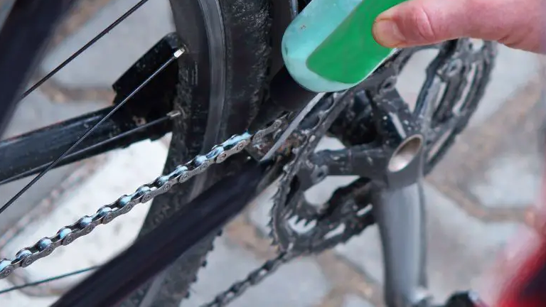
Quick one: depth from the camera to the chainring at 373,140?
I'd say 85.5 cm.
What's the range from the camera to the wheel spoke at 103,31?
It's 79.0 cm away.
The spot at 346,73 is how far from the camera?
It's roughly 74.5 cm from the lens.
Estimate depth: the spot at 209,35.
Looks like 76.4 cm.
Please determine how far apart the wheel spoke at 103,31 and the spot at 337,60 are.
They're about 12.9 cm apart.
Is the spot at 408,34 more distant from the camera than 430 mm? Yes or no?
yes
